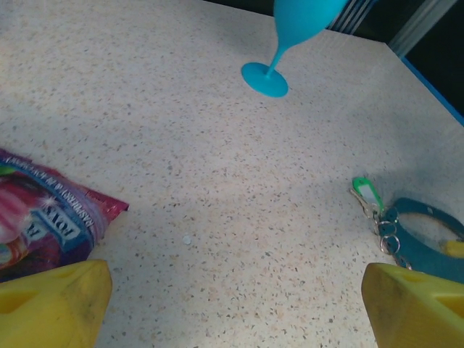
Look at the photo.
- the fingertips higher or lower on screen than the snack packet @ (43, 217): lower
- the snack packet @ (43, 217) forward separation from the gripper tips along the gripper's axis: 7.2 cm
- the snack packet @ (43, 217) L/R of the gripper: left
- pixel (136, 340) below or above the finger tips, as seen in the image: below
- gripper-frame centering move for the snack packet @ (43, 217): left by 11.9 cm / down by 3.0 cm
